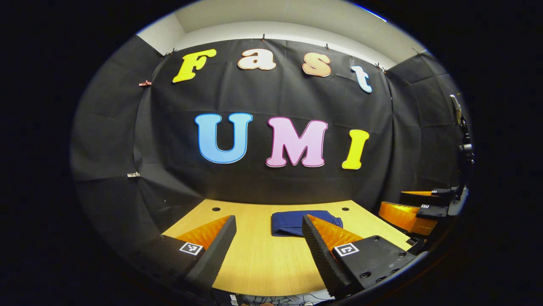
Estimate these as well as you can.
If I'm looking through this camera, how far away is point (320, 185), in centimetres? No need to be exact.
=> 85 cm.
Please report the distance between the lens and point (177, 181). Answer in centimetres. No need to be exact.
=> 78 cm.
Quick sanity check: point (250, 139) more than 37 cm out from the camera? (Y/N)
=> Y.
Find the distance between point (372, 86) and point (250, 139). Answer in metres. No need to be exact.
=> 1.02 m.
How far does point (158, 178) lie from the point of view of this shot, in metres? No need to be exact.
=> 0.69 m.
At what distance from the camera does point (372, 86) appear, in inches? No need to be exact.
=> 27 in.
